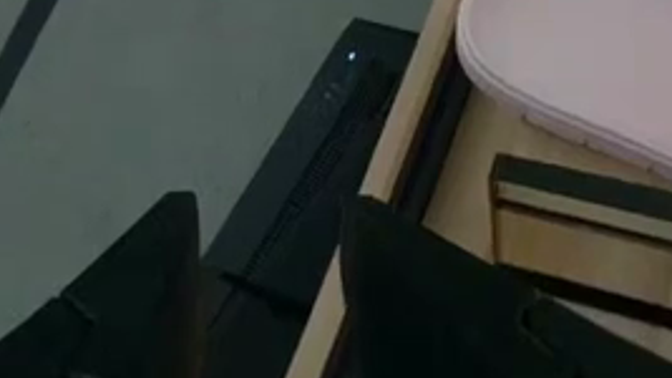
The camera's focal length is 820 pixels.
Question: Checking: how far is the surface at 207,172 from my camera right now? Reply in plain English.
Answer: The surface at 207,172 is at a depth of 1424 mm.

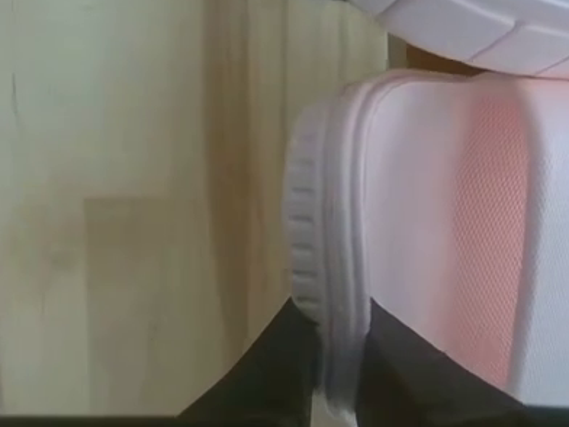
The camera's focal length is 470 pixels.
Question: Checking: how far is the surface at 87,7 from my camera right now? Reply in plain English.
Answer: The surface at 87,7 is at a depth of 253 mm.

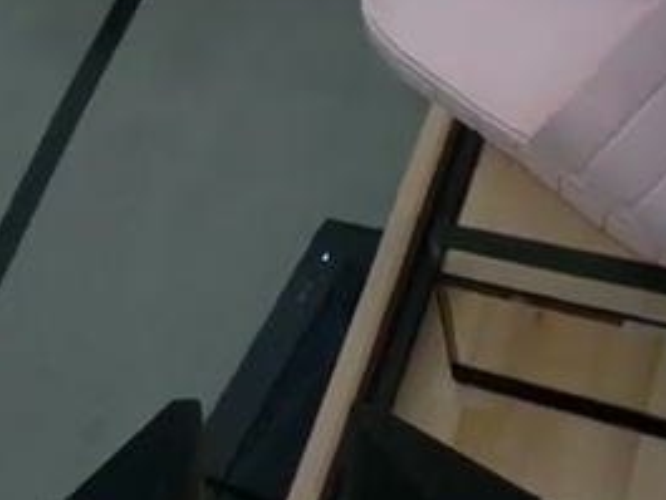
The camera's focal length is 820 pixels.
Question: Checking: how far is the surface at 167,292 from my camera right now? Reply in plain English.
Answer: The surface at 167,292 is at a depth of 1492 mm.

